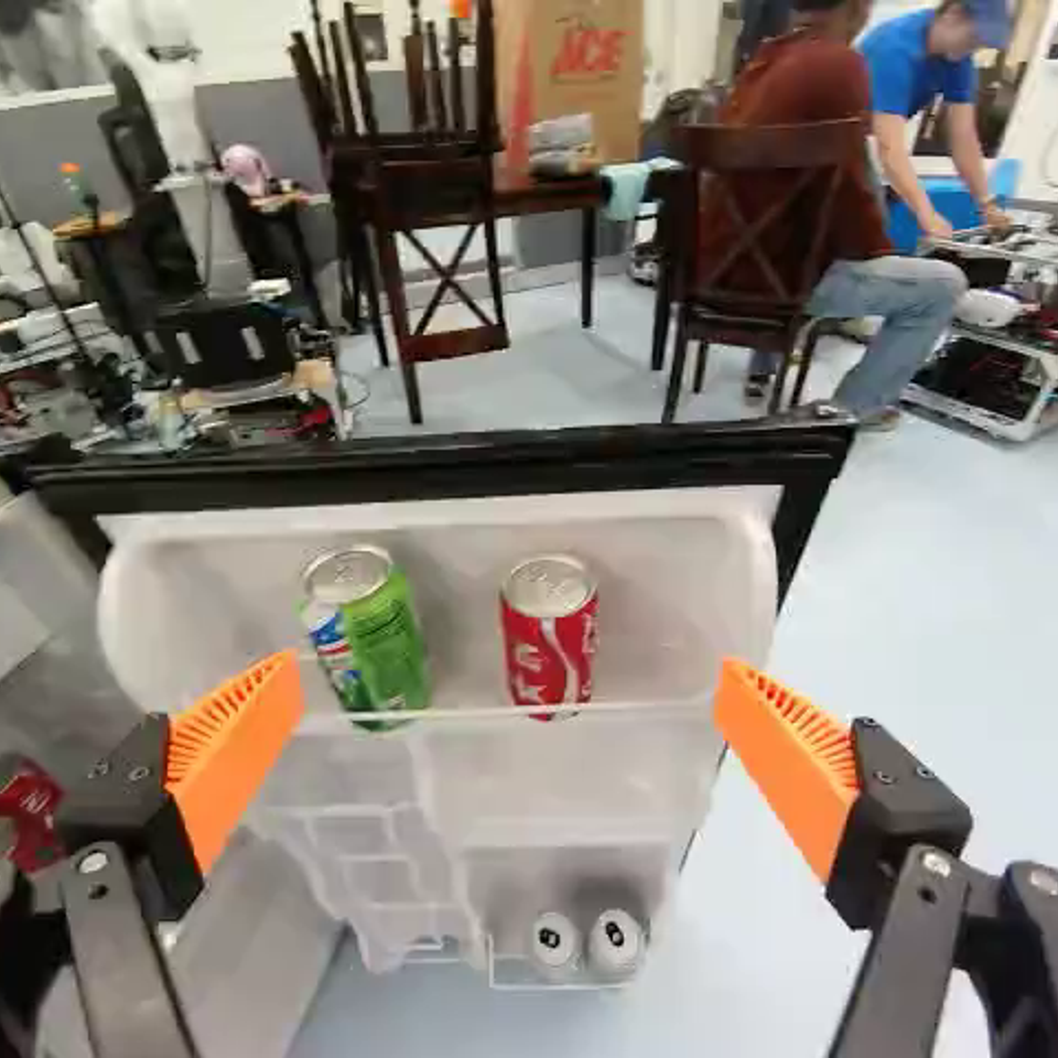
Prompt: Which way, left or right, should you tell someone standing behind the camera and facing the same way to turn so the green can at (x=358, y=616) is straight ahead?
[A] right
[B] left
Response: [B]

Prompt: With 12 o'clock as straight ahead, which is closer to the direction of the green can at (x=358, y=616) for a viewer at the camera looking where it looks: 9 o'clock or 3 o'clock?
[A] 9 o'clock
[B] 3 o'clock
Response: [A]

